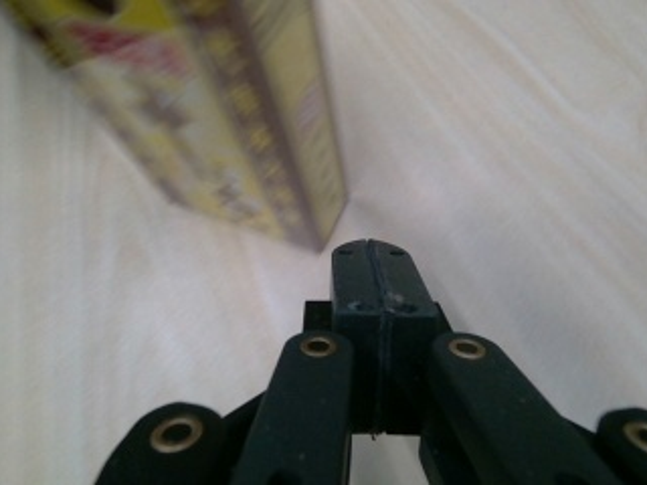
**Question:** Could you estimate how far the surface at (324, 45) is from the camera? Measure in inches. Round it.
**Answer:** About 7 in.

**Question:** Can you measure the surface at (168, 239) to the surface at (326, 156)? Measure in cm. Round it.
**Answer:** About 6 cm.

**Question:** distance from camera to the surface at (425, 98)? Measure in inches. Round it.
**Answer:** About 6 in.

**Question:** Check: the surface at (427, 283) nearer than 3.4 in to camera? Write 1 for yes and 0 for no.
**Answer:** 0

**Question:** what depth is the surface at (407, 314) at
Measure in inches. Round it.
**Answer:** About 3 in.

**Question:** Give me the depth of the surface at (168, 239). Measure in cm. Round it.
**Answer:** About 15 cm.

